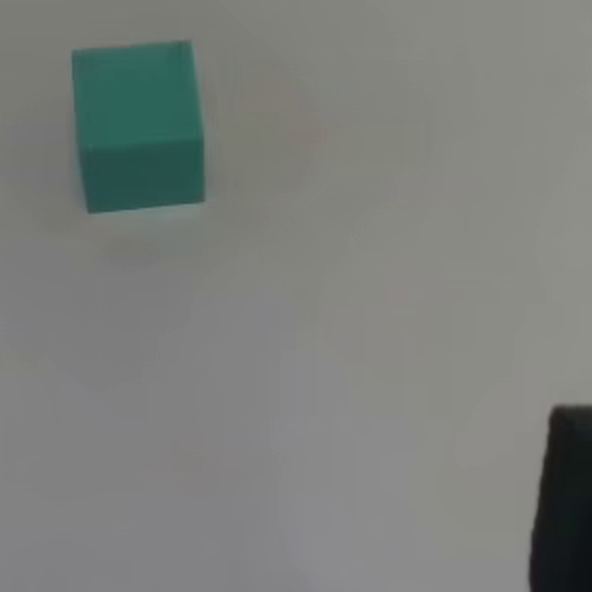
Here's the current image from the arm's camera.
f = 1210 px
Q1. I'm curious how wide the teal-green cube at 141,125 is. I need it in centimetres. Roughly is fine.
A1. 4 centimetres

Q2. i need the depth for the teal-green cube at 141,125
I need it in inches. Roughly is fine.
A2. 15 inches

